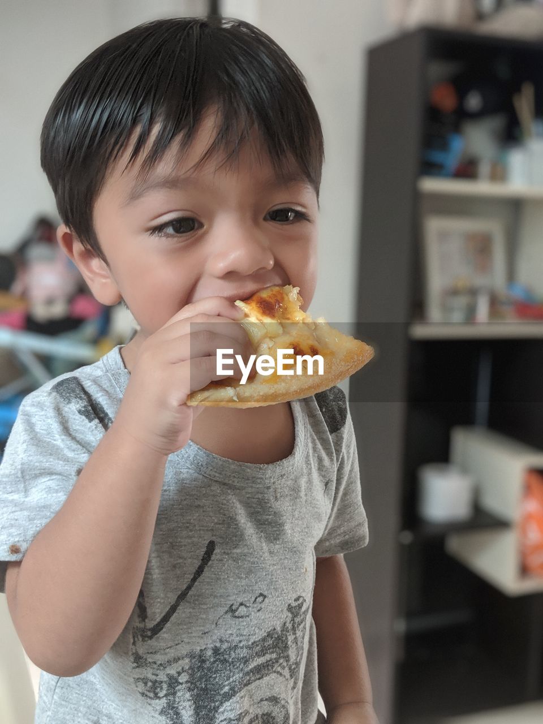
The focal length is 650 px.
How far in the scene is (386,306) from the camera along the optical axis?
108 centimetres

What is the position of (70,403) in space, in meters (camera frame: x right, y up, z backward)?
(-0.10, -0.02, -0.33)

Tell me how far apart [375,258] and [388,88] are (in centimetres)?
27

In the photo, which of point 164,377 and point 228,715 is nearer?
point 164,377

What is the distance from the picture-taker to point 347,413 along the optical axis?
1.11 feet

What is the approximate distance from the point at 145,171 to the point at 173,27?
7 cm

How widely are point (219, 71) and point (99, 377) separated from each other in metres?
0.16

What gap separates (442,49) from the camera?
3.55ft

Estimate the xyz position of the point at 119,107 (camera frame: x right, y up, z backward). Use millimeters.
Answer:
(-61, 103, -265)

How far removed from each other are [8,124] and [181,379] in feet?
1.59

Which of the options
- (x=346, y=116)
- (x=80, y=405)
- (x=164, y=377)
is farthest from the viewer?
(x=346, y=116)

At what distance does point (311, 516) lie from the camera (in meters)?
0.36

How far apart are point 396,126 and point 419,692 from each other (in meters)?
1.01

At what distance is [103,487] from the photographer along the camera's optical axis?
0.88ft

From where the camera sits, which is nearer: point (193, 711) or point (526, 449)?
point (193, 711)

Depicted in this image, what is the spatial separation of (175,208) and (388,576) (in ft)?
3.16

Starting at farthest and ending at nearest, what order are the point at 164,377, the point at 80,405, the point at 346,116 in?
1. the point at 346,116
2. the point at 80,405
3. the point at 164,377

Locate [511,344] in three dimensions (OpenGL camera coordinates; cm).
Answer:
(48, 3, -131)

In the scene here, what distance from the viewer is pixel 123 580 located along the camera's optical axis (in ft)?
0.90

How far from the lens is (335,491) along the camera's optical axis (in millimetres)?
365

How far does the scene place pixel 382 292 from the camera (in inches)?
42.4

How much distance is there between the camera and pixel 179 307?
0.91ft

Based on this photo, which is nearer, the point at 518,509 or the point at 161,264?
the point at 161,264
